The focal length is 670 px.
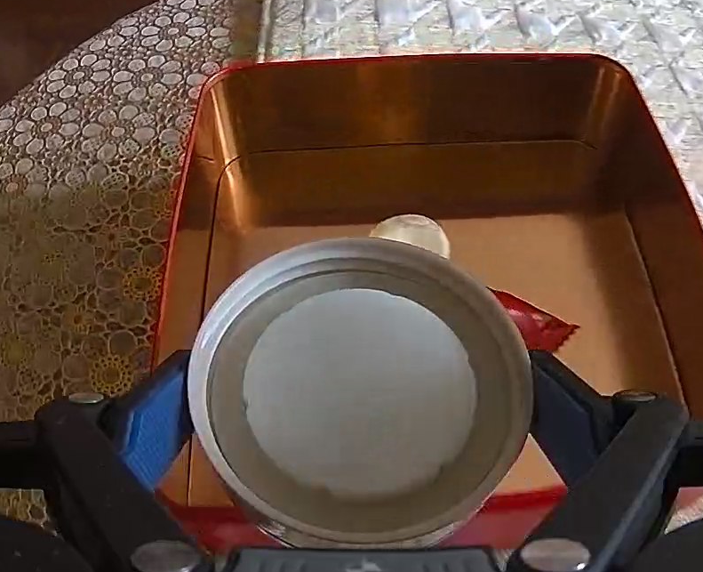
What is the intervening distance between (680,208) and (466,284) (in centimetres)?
11.8

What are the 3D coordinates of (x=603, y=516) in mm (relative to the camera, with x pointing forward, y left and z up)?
(67, -27, -26)

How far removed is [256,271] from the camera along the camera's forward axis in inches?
5.81

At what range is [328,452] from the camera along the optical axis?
0.13 m

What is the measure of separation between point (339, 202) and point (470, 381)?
16.7cm

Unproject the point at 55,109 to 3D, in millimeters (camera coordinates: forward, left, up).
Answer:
(349, 172, 98)

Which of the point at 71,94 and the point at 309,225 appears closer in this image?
the point at 309,225

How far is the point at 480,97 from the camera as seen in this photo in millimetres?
273

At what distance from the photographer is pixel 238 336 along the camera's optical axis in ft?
0.47

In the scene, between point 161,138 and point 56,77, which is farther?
point 56,77

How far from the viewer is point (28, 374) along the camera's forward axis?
0.26 metres

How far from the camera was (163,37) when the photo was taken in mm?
379

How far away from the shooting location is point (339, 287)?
0.491 ft

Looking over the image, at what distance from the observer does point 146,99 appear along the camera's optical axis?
0.35 metres

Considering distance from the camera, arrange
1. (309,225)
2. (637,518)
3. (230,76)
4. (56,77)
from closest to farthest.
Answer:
(637,518), (230,76), (309,225), (56,77)

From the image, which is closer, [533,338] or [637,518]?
[637,518]

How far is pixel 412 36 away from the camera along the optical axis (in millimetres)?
354

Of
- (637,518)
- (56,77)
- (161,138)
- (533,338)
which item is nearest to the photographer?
(637,518)

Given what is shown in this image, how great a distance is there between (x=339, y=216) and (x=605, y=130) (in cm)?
12.5

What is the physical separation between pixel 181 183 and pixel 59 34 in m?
1.22

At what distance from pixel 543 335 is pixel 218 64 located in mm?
246

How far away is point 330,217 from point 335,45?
11.8cm

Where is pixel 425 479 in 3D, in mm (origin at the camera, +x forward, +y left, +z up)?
(130, -15, -39)
